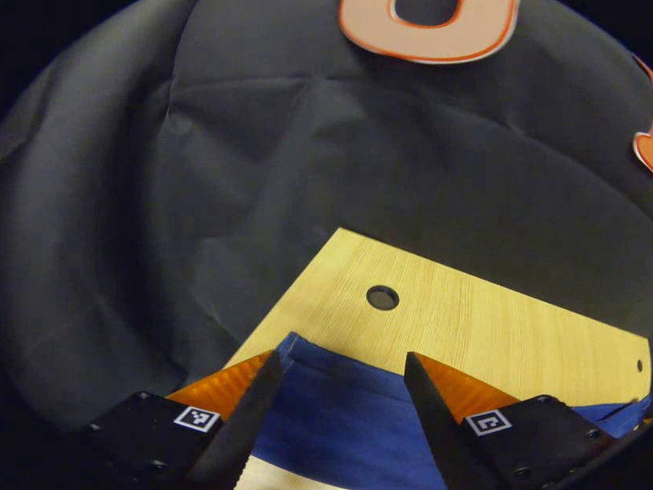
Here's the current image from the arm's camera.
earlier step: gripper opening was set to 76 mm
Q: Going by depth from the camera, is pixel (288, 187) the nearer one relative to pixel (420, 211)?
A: no
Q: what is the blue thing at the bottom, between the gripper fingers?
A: a piece of blue fabric
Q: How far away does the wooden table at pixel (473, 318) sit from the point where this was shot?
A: About 15.3 inches.
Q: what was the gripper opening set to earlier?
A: 76 mm
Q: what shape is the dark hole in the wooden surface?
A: round
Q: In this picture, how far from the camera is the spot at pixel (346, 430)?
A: Its depth is about 9.0 inches.
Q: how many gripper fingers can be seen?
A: two
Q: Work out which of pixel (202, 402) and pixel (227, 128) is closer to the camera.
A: Pixel (202, 402) is closer to the camera.
